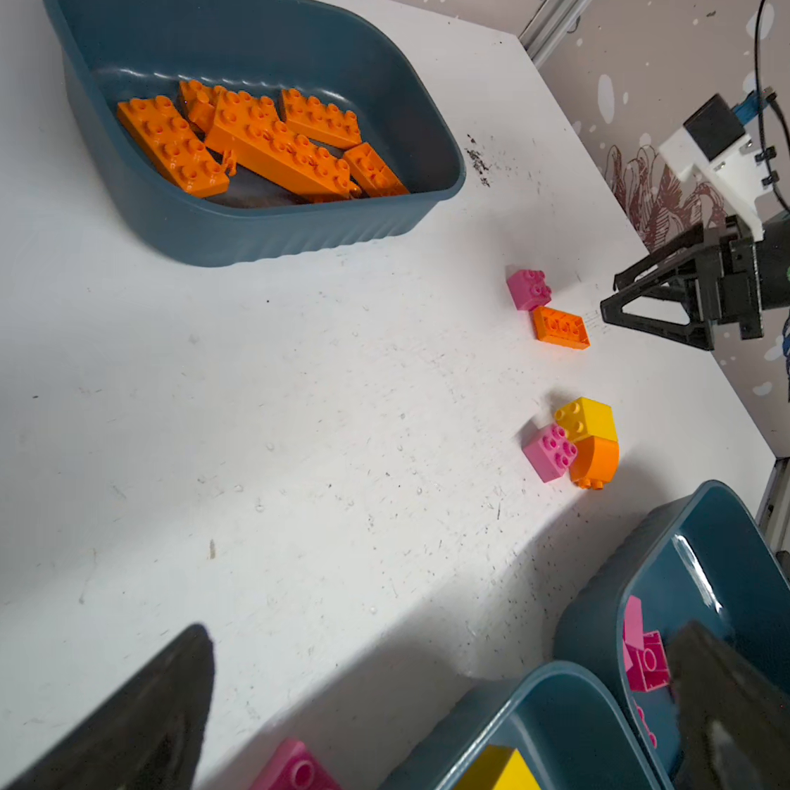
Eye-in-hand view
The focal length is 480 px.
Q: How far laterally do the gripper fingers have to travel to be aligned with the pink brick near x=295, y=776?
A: 59 mm left
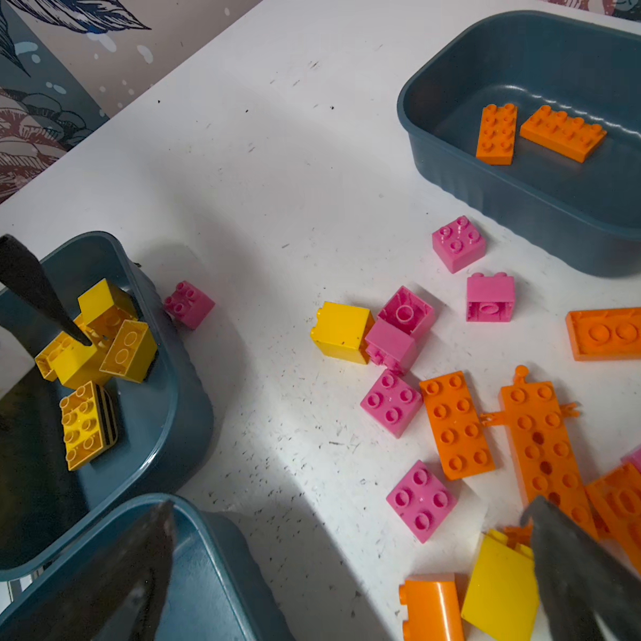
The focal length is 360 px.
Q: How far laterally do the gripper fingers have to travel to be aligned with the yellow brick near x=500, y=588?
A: 76 mm right
